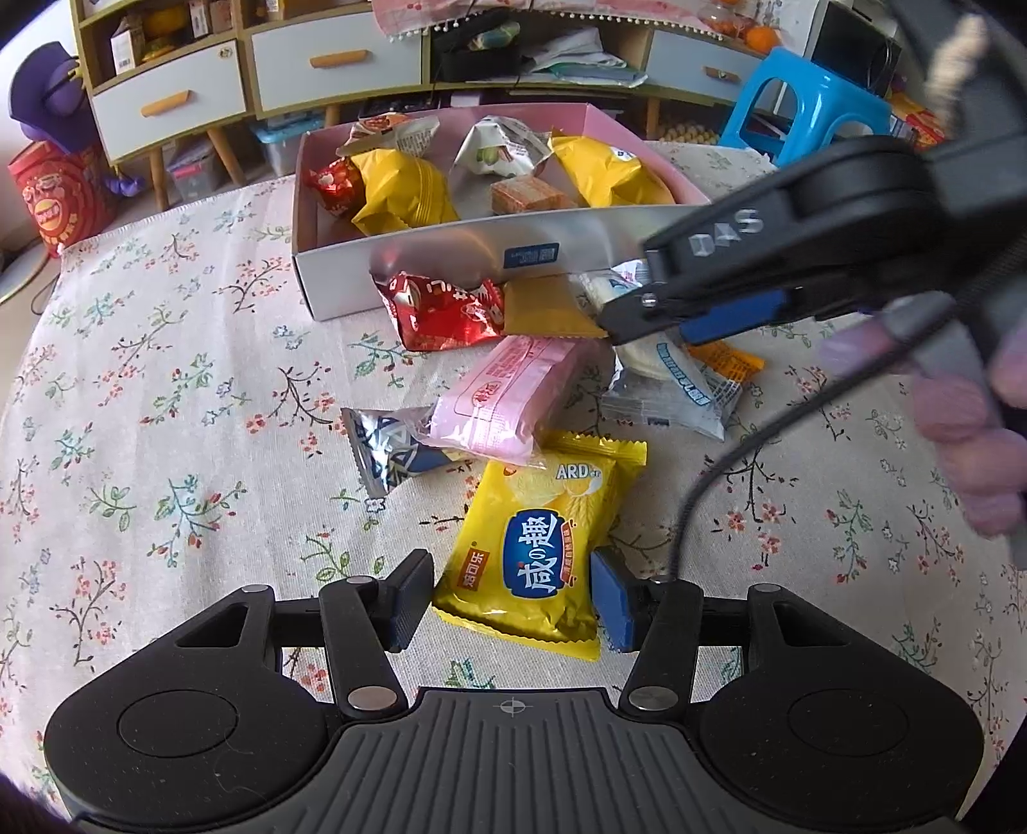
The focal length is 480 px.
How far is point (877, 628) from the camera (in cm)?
16.5
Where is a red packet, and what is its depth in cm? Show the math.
Pixel: (433, 314)
Edge pixels: (438, 350), (441, 280)
Span in the image = sqrt((441 - 438)^2 + (350 - 280)^2) = 70 px
Physical span ≈ 3.5 cm
Distance = focal length * physical span / span in the image = 480 * 3.5 / 70 = 24.0 cm
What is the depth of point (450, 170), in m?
0.34
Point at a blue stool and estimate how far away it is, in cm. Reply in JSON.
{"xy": [828, 99], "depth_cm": 67.1}
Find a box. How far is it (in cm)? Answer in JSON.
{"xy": [337, 262], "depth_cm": 21.4}
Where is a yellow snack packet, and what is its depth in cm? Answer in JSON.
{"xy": [515, 580], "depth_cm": 14.7}
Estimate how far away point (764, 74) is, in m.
0.80
